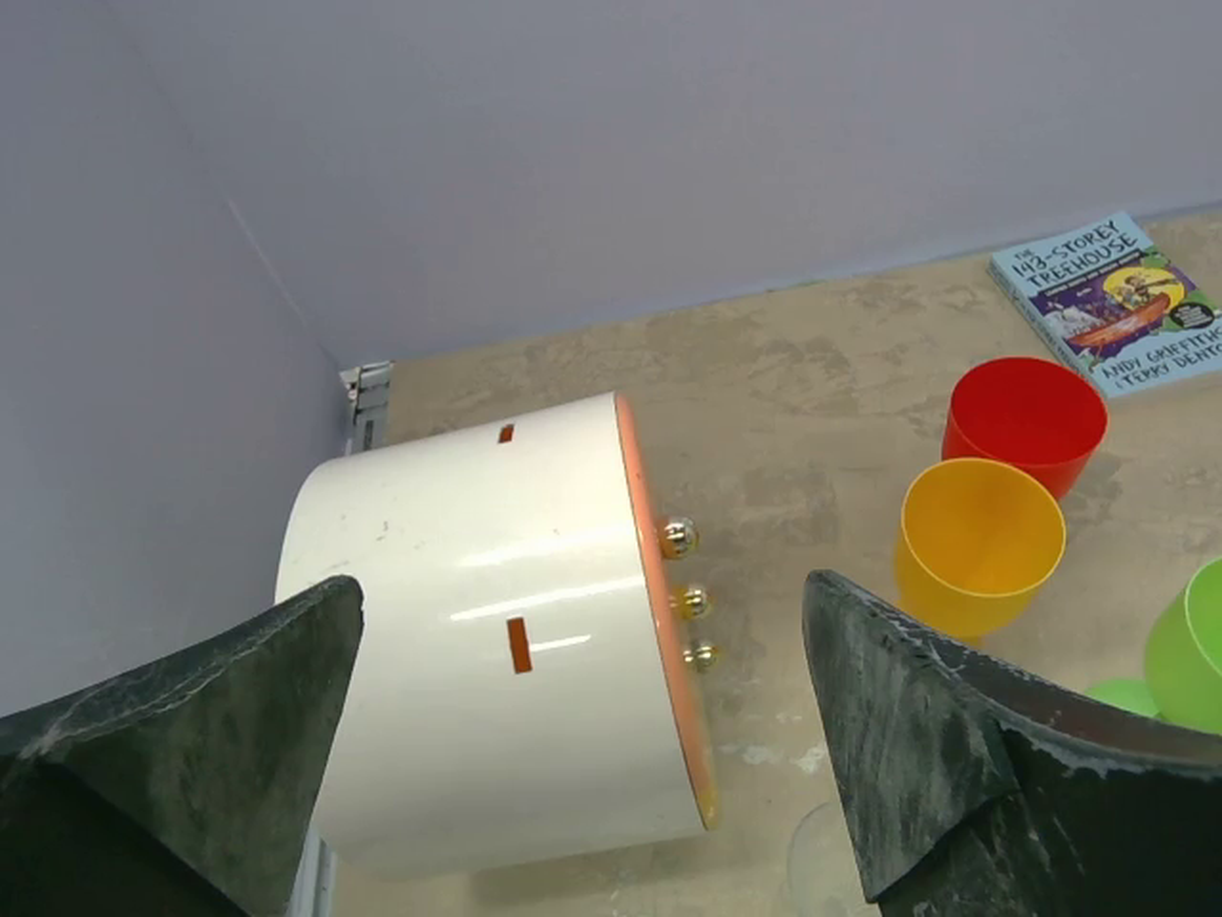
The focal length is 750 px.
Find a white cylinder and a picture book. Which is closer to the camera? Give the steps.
White cylinder: pixel (524, 725), depth ≈ 30.1 cm
Picture book: pixel (1121, 316), depth ≈ 64.5 cm
Compare the depths: 30.1 < 64.5
Closer to the camera: white cylinder
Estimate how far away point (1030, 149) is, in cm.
68.5
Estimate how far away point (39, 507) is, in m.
0.376
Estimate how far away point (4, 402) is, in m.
0.367
